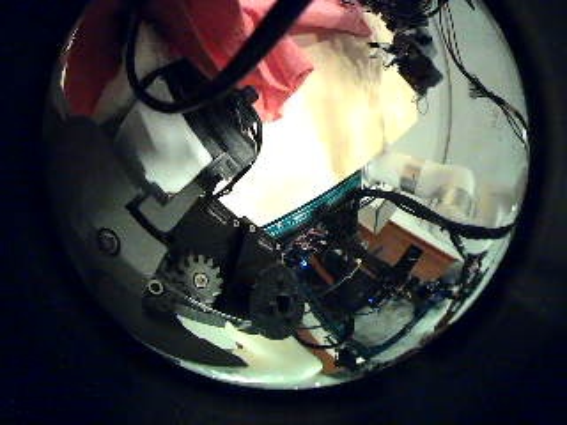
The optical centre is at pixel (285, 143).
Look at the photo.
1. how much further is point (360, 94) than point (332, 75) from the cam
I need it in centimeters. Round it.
4 cm
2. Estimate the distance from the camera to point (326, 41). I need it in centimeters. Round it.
19 cm
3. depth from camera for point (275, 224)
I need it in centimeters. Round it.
28 cm
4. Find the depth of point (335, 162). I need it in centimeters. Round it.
25 cm
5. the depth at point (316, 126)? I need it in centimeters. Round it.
22 cm
